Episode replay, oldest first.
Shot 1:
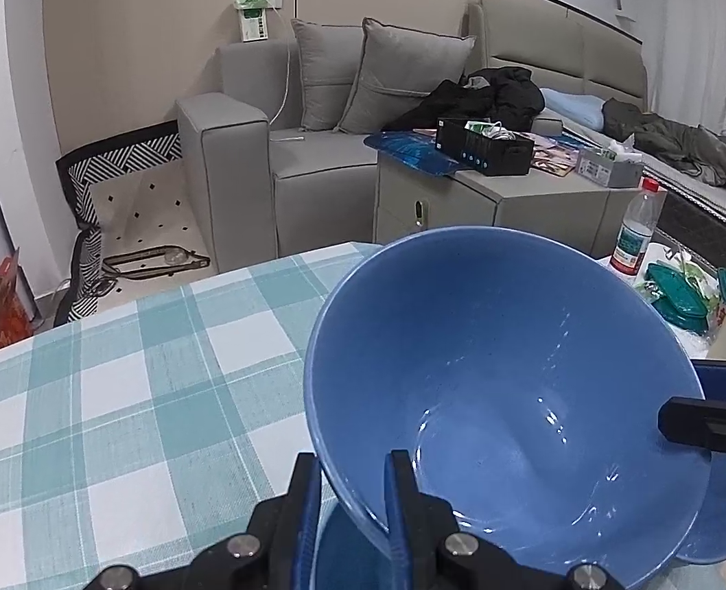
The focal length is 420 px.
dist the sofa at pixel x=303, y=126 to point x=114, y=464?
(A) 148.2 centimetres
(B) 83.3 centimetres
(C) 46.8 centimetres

A

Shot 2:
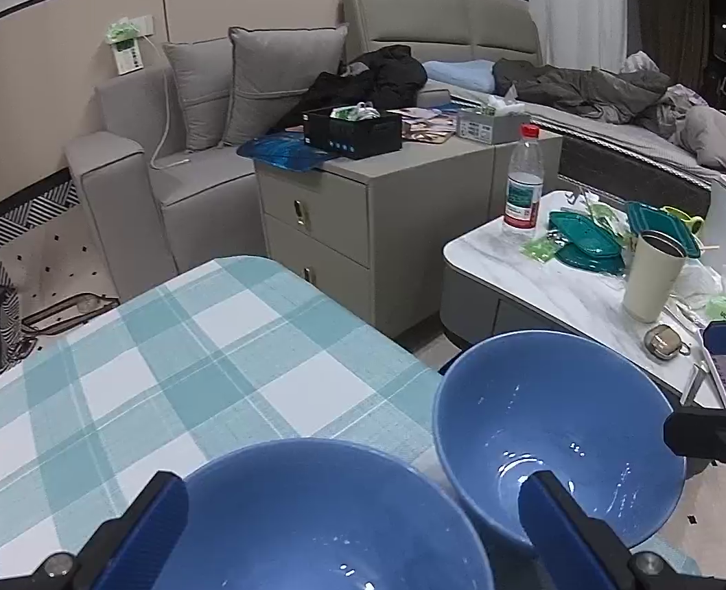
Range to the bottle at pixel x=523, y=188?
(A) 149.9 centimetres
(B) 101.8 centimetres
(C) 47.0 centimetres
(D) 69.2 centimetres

D

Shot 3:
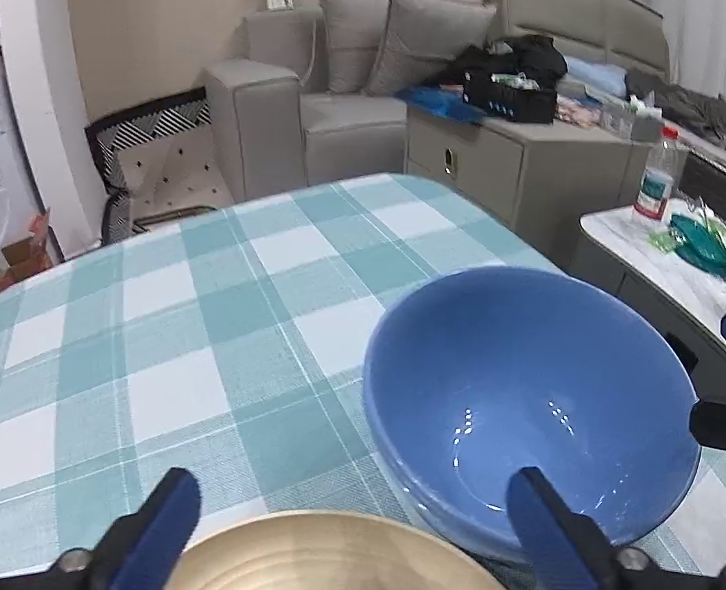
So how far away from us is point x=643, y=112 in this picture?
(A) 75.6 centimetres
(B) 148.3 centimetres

A

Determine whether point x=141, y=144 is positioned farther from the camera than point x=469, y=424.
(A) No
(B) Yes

B

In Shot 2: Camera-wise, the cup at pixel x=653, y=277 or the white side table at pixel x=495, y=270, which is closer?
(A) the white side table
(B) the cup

B

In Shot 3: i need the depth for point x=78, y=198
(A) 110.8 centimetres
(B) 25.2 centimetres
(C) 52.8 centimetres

A

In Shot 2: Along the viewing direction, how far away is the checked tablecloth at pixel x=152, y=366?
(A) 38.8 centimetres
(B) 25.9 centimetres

A

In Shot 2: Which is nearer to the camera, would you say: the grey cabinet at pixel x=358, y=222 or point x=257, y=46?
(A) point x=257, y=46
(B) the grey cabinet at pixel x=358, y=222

B

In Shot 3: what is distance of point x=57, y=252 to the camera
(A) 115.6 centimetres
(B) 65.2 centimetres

A

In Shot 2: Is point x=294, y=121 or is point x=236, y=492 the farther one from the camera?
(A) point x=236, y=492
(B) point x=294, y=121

B

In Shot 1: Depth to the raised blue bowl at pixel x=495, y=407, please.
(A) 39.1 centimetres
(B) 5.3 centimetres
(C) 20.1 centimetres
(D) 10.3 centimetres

C

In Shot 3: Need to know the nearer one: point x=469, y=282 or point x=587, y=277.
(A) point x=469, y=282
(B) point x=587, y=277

A

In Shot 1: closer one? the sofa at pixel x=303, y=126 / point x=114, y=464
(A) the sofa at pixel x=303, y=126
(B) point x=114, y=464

B

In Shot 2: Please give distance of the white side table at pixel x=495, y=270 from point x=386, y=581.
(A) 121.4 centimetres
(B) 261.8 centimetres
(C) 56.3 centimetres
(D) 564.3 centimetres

C

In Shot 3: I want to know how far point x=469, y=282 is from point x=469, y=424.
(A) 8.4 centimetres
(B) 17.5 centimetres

A

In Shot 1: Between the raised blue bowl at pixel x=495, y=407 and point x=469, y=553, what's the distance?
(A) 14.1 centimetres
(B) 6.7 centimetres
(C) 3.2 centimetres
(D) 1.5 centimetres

A

